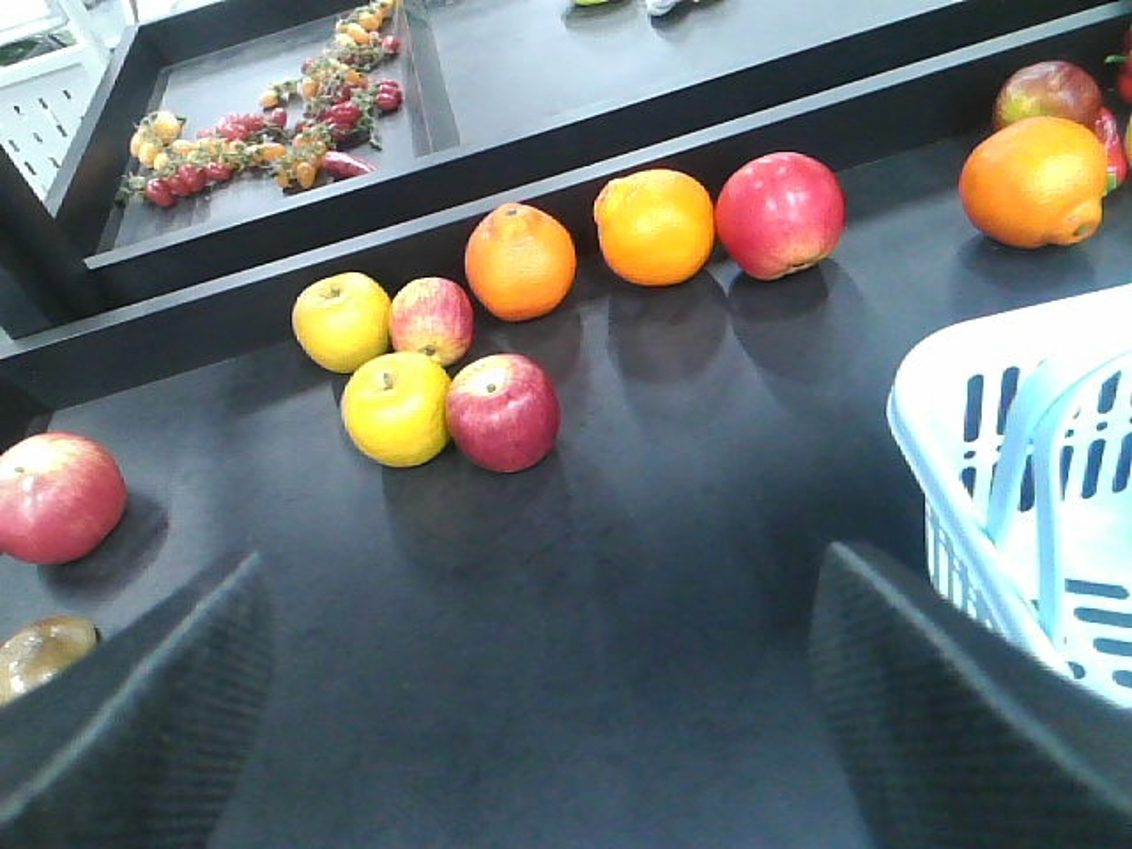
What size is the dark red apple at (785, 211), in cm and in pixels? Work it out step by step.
Actual span ≈ 9.2 cm
Edge pixels: (721, 237), (840, 189)
Apparent span = √((840 − 721)² + (237 − 189)²) = 128 px
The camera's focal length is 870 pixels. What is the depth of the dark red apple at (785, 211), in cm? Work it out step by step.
Depth = focal length × actual span ÷ apparent span = 870 × 9.2 ÷ 128 = 62.5 cm
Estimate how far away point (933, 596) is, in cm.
10.4
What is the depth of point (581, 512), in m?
0.572
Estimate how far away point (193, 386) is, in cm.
77.3
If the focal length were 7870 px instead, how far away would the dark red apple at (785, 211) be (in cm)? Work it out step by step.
Depth = focal length × actual span ÷ apparent span = 7870 × 9.2 ÷ 128 = 565.7 cm
